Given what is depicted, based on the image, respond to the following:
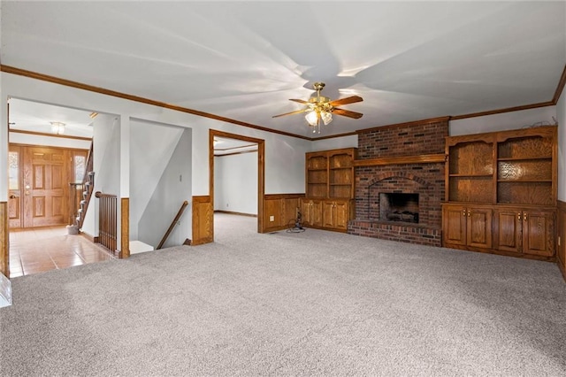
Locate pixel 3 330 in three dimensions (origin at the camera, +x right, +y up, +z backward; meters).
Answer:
(-2.13, -1.08, -2.16)

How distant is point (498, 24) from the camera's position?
2.41m

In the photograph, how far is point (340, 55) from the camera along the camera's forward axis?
117 inches

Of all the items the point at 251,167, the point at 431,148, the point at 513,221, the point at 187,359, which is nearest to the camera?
the point at 187,359

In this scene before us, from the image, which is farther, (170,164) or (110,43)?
(170,164)

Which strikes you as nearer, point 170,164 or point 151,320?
point 151,320

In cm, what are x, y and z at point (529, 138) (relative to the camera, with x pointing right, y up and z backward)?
(410, 83, -473)

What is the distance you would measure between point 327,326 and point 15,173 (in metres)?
8.54

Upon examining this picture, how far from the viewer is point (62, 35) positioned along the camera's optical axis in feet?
8.61

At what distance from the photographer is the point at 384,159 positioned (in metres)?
6.23

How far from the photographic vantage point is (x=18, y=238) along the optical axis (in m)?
5.77

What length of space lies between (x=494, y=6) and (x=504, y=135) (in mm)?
3289

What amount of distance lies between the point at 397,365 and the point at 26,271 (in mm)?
4462

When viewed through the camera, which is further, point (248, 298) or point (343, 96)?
point (343, 96)

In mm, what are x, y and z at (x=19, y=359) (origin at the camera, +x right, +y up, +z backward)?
(-1684, -1095, -1818)

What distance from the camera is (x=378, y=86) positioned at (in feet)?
12.6

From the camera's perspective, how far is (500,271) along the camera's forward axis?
375cm

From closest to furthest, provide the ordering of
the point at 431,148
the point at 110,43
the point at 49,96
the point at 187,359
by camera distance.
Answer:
1. the point at 187,359
2. the point at 110,43
3. the point at 49,96
4. the point at 431,148

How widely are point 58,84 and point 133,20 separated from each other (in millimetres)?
2120

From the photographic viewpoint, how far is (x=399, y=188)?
244 inches

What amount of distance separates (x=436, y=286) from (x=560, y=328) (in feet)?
3.39

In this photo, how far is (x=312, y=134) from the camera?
24.5 ft

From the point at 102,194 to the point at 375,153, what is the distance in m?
5.67
